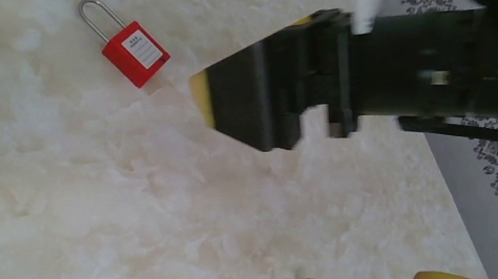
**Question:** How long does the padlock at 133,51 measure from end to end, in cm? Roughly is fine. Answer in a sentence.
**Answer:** The estimated length of the padlock at 133,51 is 9 centimetres.

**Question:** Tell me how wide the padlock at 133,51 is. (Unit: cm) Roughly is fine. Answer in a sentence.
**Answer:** The real-world width of the padlock at 133,51 is close to 4 centimetres.

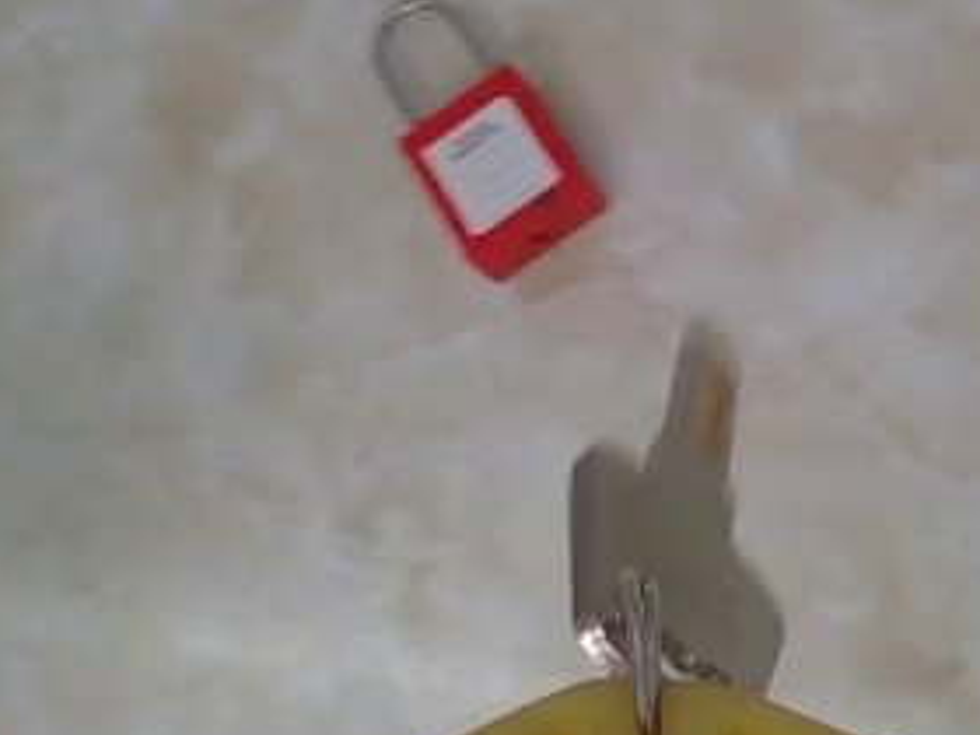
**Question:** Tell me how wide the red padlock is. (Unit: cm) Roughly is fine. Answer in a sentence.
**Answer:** The real-world width of the red padlock is close to 4 centimetres.

